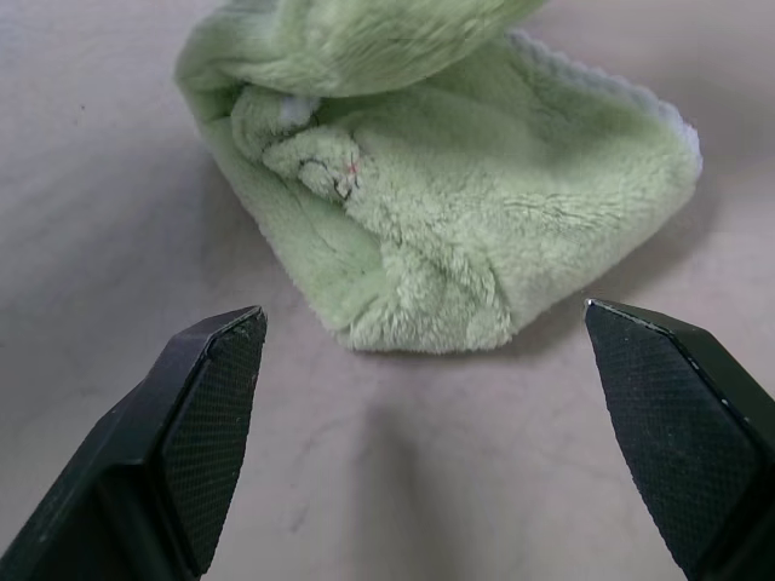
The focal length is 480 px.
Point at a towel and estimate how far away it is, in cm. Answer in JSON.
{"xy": [442, 176], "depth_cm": 13.8}
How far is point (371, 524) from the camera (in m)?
0.11
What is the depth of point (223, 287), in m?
0.15
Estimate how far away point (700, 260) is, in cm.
14.6
